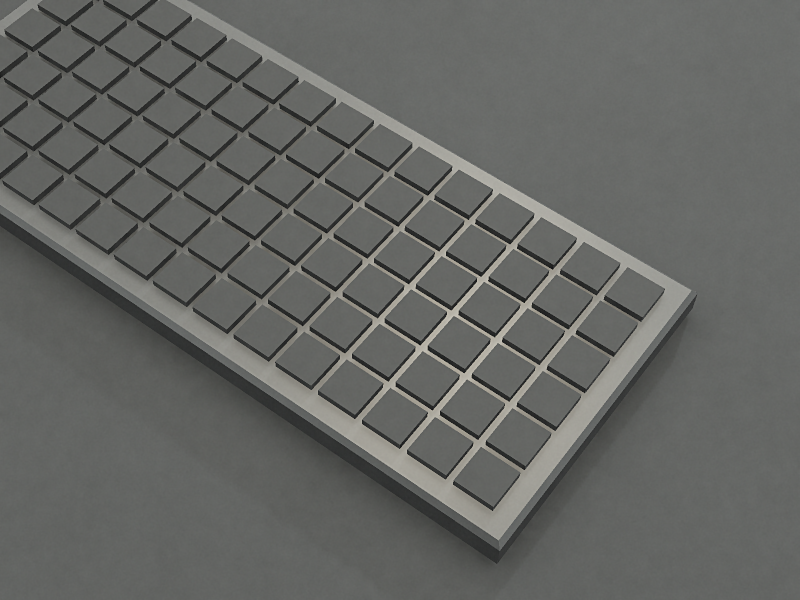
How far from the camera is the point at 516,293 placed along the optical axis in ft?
1.691

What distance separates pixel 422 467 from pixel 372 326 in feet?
0.194

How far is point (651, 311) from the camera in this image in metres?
0.516

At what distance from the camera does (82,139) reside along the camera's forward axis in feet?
1.806

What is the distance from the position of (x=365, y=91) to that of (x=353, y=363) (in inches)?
5.67

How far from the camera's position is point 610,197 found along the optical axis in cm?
56.4

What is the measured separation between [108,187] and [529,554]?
0.209 meters

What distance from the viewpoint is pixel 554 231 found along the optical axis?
20.95 inches

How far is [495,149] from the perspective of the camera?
1.893ft

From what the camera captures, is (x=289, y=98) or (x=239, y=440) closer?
(x=239, y=440)

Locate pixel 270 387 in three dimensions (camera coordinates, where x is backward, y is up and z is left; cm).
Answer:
(-49.3, -3.0, 4.5)

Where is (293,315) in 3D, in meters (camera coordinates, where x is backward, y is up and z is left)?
(-0.506, -0.006, 0.038)

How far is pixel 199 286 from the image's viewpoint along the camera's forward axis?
51.2 cm

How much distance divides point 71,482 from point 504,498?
14.7 cm

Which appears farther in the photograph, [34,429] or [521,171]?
[521,171]

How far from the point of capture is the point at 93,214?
53.0 cm
